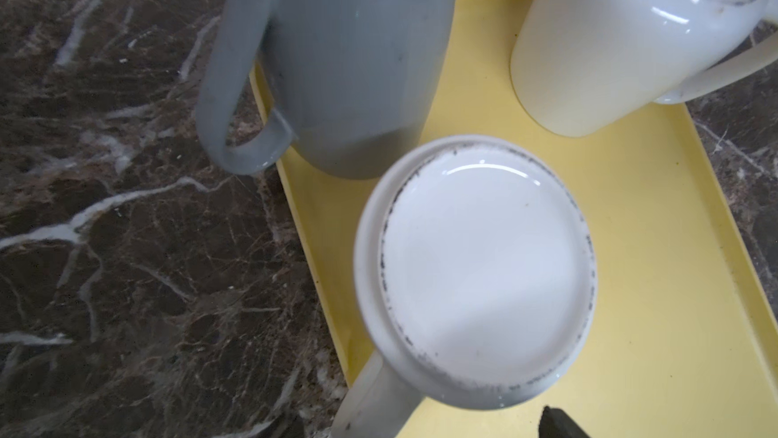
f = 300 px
Quick one, camera's view: which side of the handle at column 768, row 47 is closer to the gripper, right or left?
Left
If the white mug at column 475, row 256 were picked up and set down right beside the handle, would it have moved mostly away from the camera or toward the camera?
Away from the camera
Would a small pan to the left move the handle closer to the edge of the picture?
Yes
Scanning this photo from top to bottom, which do you reach first, the handle or the white mug?
The handle
